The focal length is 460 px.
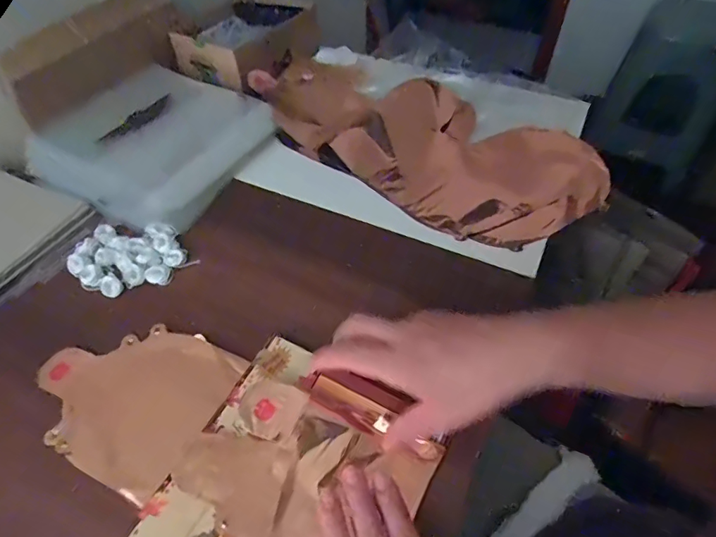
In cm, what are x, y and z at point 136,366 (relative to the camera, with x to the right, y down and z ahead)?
(-18.2, 8.1, 37.8)

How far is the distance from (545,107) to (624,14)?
192mm

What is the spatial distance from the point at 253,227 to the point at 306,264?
0.09 m

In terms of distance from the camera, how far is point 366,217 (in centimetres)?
49.4

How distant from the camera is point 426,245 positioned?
0.48 metres

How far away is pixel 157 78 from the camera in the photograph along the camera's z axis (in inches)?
24.27

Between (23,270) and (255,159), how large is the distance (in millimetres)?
262

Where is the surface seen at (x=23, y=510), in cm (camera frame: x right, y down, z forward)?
(-23.0, 16.7, 31.6)

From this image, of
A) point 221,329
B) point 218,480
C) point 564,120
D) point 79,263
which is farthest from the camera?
point 564,120

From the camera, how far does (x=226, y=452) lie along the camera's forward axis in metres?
0.33

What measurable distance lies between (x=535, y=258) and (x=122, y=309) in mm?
400

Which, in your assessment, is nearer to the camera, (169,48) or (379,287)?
(379,287)

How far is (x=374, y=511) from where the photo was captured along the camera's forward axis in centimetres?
30.2

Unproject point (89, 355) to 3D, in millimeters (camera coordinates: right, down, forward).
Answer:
(-228, 74, 390)

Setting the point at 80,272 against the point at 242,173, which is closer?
the point at 80,272

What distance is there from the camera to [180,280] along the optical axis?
1.455ft

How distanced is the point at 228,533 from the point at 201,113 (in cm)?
49.0

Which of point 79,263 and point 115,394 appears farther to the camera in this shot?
point 79,263

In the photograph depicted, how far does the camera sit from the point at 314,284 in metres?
0.44

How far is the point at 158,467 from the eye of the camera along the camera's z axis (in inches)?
12.85

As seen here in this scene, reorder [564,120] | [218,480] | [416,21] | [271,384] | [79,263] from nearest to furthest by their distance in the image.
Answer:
[218,480] < [271,384] < [79,263] < [416,21] < [564,120]

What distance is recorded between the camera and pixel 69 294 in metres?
0.43

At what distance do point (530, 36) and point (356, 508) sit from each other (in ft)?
1.93
